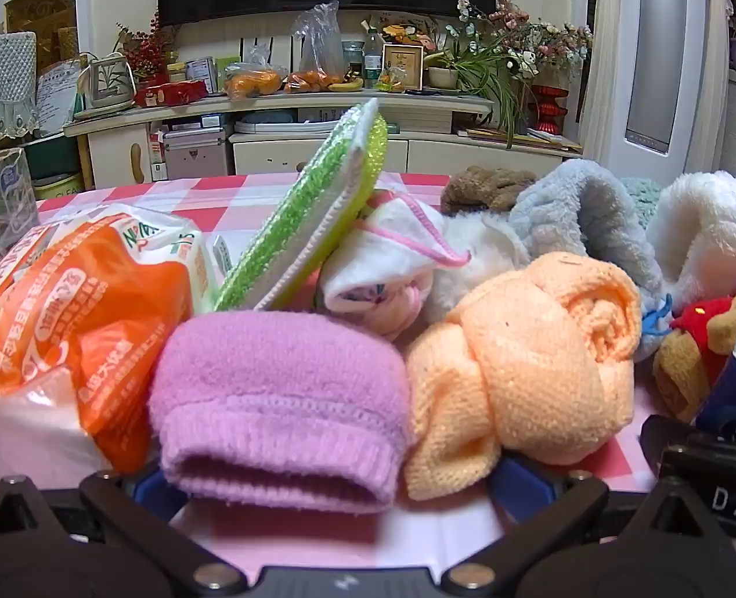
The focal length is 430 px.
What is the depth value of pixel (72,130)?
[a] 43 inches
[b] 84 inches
[a]
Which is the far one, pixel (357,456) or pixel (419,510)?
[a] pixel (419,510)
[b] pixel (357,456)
[a]
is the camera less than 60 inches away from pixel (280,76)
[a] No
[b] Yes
[b]
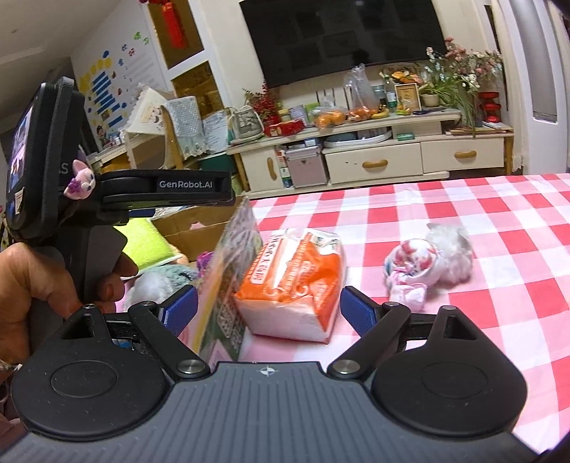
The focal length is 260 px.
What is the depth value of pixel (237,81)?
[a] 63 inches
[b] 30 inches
[a]
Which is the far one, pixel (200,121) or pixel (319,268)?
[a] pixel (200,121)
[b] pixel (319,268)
[a]
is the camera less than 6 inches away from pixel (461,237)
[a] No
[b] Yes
[a]
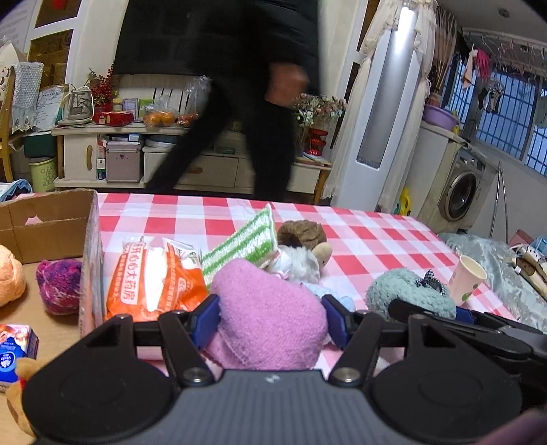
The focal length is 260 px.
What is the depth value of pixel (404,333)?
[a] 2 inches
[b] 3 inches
[b]
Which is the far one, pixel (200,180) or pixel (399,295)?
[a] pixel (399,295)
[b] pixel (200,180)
[b]
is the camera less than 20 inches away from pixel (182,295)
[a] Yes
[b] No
[a]
